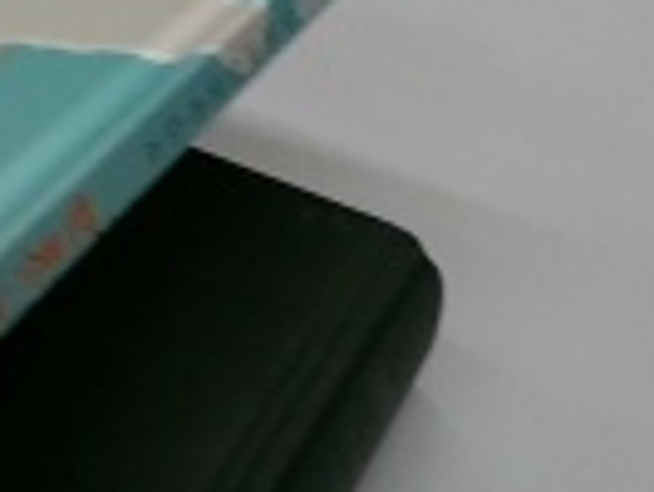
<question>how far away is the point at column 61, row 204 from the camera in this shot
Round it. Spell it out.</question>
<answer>Thirteen centimetres.</answer>
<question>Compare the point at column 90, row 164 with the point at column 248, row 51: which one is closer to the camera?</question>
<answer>The point at column 90, row 164.</answer>
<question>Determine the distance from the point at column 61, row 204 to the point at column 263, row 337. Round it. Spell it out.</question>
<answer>Six centimetres.</answer>
